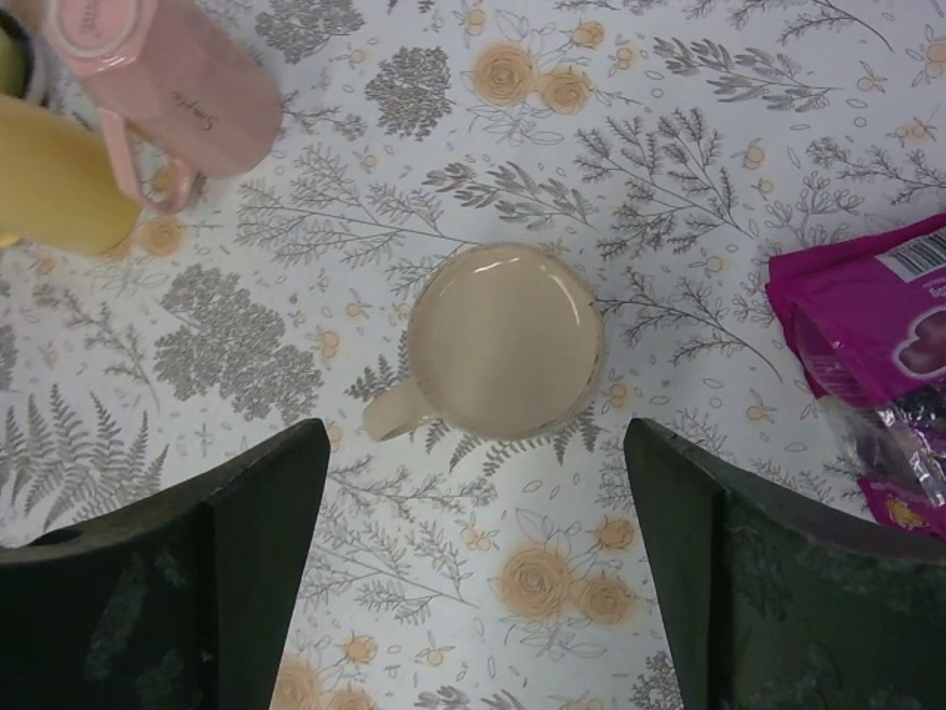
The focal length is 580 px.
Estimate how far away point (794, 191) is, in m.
0.336
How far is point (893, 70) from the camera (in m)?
0.333
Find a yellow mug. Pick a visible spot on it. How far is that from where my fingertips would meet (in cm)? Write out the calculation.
Where the fingertips would meet: pixel (471, 436), depth ≈ 14.9 cm
Yellow mug: pixel (64, 200), depth ≈ 34.1 cm
Ahead = object depth - fingertip depth = 34.1 - 14.9 = 19.2 cm
Right of the fingertips ≈ -24.5 cm
Down from the fingertips ≈ -11.5 cm
Distance = √(ahead² + right² + down²) = √(19.2² + (-24.5)² + (-11.5)²) = 33.2 cm
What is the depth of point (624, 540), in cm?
33.9
